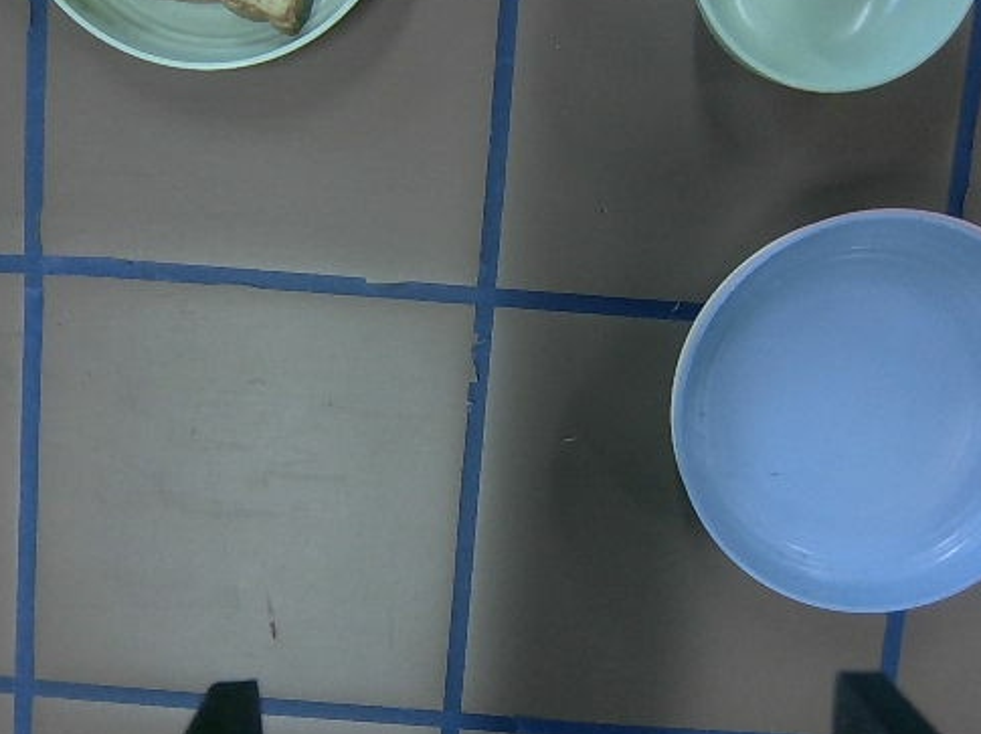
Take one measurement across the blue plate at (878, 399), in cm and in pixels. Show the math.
True size ≈ 20.8 cm
Edge pixels: (878, 211), (878, 609)
Size in the image = 609 - 211 = 398 px
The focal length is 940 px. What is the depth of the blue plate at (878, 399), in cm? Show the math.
Distance = focal length * true size / size in the image = 940 * 20.8 / 398 = 49.1 cm
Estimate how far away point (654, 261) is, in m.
0.496
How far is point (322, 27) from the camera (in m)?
0.451
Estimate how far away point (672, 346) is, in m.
0.501
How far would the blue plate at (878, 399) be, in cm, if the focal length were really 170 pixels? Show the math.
Distance = focal length * true size / size in the image = 170 * 20.8 / 398 = 8.9 cm
